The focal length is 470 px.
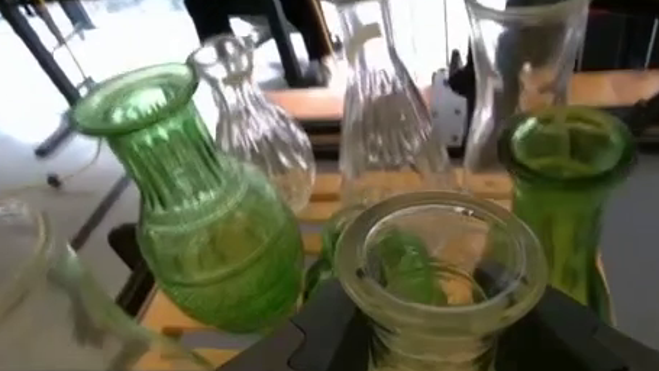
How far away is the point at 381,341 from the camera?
85 mm

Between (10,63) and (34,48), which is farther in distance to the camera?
(10,63)

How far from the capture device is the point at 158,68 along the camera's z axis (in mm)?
200

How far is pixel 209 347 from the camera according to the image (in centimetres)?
25.6

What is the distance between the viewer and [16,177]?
2.510 metres

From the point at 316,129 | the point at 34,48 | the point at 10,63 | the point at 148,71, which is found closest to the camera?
the point at 148,71

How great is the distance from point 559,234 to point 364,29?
12.1 cm

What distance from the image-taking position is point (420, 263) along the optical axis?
0.101 metres

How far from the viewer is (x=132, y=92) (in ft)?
0.627

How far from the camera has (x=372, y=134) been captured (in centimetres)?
22.6

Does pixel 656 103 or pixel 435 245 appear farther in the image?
pixel 656 103

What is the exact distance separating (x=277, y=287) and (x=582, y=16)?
17.5cm

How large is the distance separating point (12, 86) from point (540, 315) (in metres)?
3.984

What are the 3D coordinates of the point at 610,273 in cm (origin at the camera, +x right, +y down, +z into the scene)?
(25.9, 8.1, 40.2)

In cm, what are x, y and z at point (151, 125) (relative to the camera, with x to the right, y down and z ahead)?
(-6.3, -2.1, 17.7)

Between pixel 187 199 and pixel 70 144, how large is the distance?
9.104 ft

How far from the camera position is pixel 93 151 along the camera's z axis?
2.516 m

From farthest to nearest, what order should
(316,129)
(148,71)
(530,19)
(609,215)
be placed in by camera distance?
(316,129)
(609,215)
(148,71)
(530,19)

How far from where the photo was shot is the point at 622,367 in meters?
0.055

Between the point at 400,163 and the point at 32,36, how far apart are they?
2.889 meters

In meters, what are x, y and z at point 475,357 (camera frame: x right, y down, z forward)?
(0.027, 0.031, 0.082)

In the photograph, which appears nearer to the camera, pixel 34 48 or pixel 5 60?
pixel 34 48

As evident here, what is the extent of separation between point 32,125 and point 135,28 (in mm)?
1110
